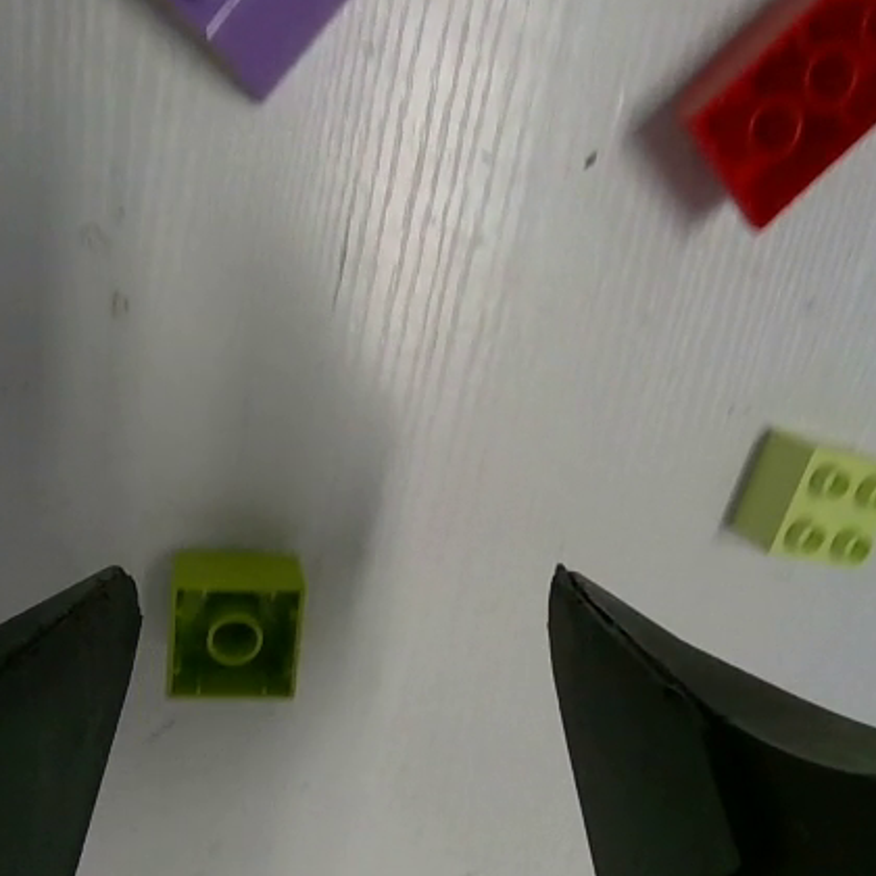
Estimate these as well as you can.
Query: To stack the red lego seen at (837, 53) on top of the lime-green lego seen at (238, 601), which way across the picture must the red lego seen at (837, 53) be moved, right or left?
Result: Left
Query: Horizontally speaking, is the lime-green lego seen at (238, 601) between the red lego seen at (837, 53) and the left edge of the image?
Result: Yes
